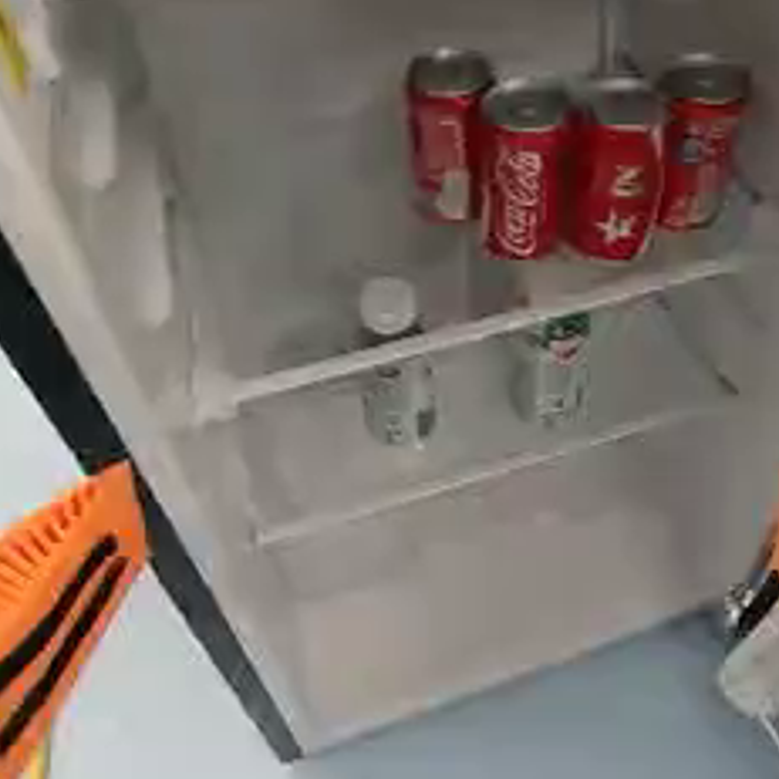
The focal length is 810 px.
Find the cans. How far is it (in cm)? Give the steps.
Location: (612, 170)
Edges: (610, 261), (625, 83)
Apparent span = √((625 - 610)² + (261 - 83)²) = 179 px
Real span ≈ 10.8 cm
Distance from the camera = focal length × real span / apparent span = 810 × 10.8 / 179 = 48.9 cm
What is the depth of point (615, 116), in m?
0.460
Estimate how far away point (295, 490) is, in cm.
62.5
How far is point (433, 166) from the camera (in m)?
0.514
